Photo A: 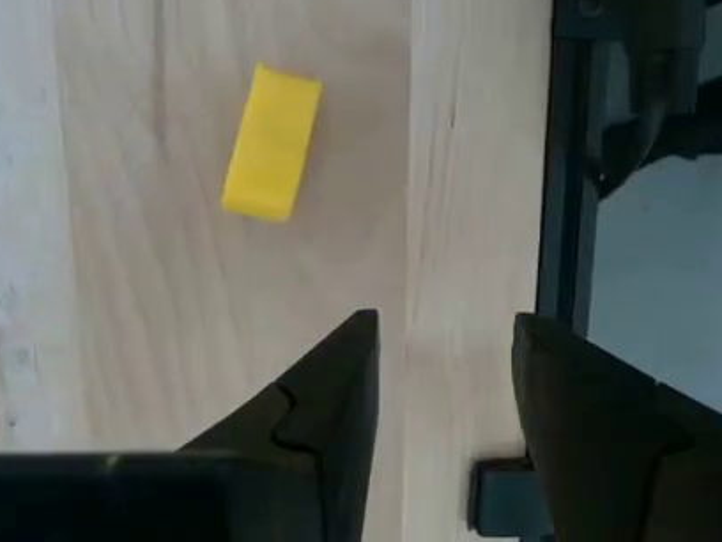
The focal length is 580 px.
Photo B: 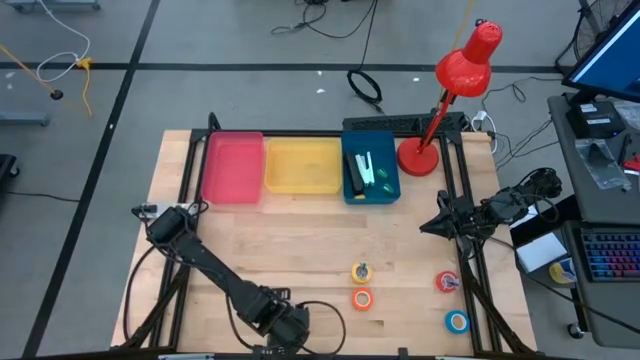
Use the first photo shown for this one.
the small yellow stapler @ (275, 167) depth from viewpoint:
0.141 m.
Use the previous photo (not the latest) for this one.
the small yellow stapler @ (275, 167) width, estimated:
0.017 m.
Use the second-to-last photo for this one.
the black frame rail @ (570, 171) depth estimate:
0.181 m.
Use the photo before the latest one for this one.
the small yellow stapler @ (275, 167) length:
0.037 m.
